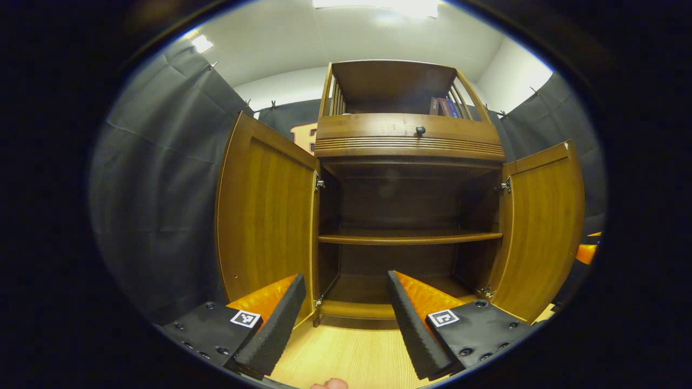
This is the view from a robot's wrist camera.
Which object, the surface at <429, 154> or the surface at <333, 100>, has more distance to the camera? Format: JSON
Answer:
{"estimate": "surface at <333, 100>"}
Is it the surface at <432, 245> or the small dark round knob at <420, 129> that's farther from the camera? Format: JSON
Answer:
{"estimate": "surface at <432, 245>"}
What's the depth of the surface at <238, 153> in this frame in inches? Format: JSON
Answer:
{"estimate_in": 7.7}
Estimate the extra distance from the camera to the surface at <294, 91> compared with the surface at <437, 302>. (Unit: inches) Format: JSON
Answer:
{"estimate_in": 69.6}
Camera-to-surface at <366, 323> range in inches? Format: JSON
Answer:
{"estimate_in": 17.4}
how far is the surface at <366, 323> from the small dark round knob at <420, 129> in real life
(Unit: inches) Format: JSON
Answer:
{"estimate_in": 28.3}
